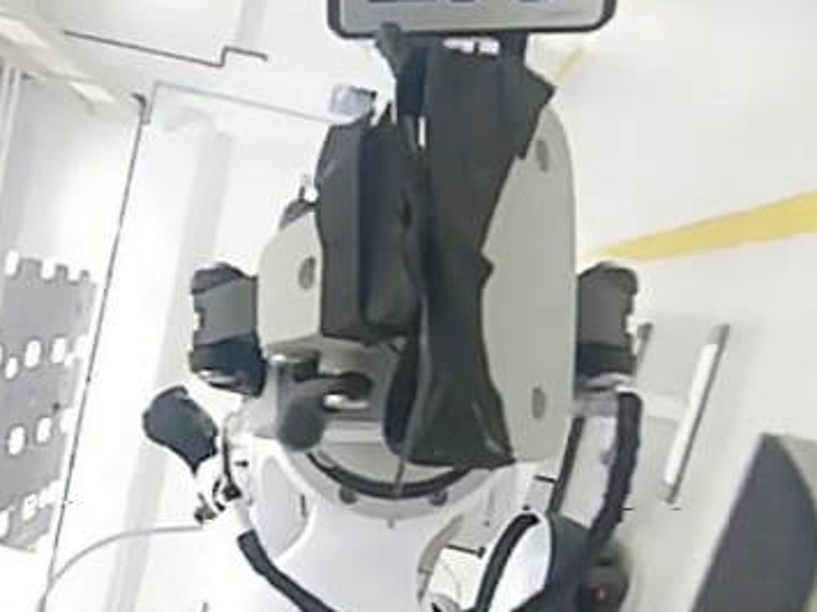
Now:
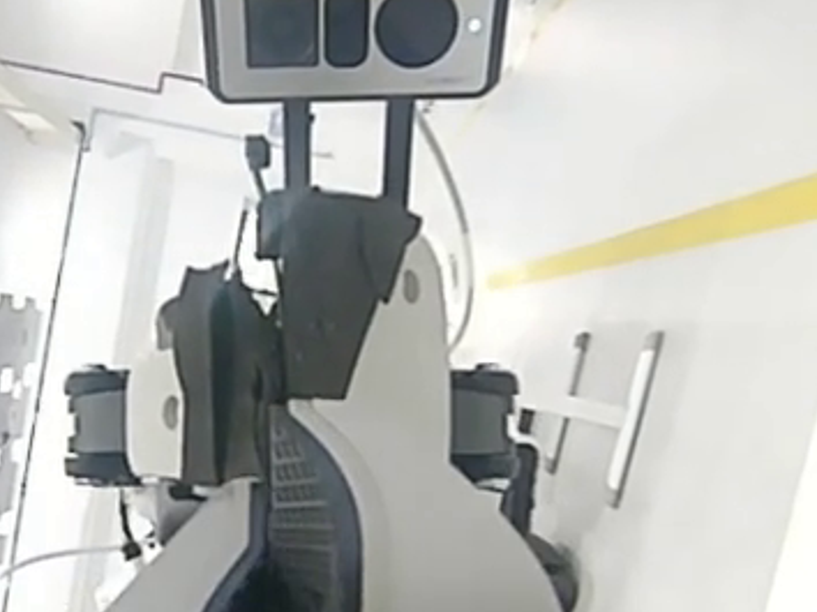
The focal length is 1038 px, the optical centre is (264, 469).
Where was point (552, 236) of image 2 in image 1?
[616, 224]
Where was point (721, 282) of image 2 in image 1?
[791, 275]
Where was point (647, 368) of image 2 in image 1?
[710, 362]
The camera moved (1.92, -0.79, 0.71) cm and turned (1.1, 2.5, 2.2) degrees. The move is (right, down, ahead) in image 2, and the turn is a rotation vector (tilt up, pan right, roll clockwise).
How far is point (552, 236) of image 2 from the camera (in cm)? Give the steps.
In image 1: (616, 224)
Lens distortion: small
Corrected for the turn = (616, 224) rotated by (-1.1, -2.5, -2.2) degrees = (556, 236)
Parallax in x = 556 − 552 = 4 px, too small to triangulate
Estimated depth ≈ 417.2 cm
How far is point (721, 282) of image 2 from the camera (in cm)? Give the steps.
In image 1: (791, 275)
Lens distortion: small
Corrected for the turn = (791, 275) rotated by (-1.1, -2.5, -2.2) degrees = (726, 281)
Parallax in x = 726 − 721 = 5 px, too small to triangulate
Estimated depth ≈ 244.4 cm
